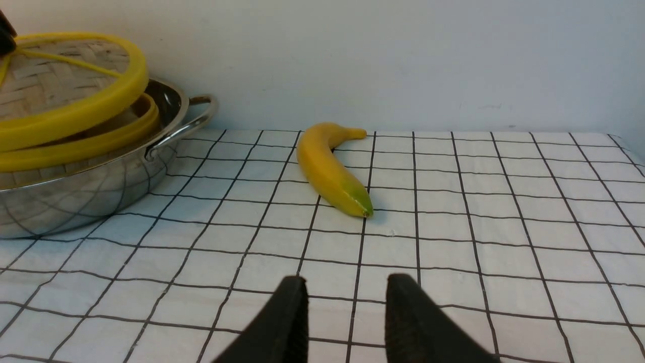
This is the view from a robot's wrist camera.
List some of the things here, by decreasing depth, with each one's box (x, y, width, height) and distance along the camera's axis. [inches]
1. yellow banana: [296, 123, 77, 94], 18.0 in
2. yellow woven basket: [0, 94, 161, 95], 16.4 in
3. yellow woven basket: [0, 33, 148, 119], 16.2 in
4. metal bowl: [0, 78, 218, 160], 15.6 in

